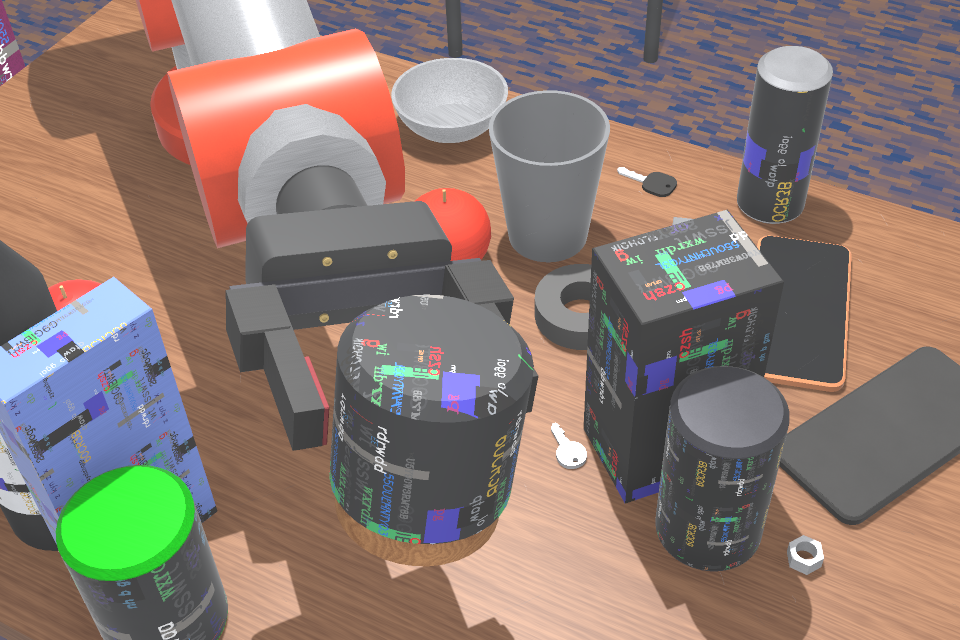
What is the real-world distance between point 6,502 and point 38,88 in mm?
505

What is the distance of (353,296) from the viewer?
62.6 cm

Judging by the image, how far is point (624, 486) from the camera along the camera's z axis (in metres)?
0.78

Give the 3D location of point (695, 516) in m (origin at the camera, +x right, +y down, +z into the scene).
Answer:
(0.125, 0.114, 0.716)

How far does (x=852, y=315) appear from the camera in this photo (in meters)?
0.90

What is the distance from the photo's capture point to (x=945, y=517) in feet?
2.55

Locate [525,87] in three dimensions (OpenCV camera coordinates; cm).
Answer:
(8.6, -44.1, 234.3)

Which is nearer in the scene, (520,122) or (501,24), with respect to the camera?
(520,122)

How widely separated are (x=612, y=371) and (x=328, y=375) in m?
0.23

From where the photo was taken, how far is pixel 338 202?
64.7 centimetres

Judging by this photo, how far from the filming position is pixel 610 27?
8.110ft

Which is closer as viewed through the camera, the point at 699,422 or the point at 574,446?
the point at 699,422

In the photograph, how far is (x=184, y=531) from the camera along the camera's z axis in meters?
0.66

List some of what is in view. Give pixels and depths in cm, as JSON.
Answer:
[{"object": "phone", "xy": [809, 313], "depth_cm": 88.9}, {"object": "box", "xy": [94, 401], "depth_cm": 66.2}]

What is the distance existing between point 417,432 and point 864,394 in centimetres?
44.4

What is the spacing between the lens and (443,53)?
7.966ft

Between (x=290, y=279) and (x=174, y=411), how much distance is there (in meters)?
0.15

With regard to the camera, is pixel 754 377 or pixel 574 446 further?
pixel 574 446
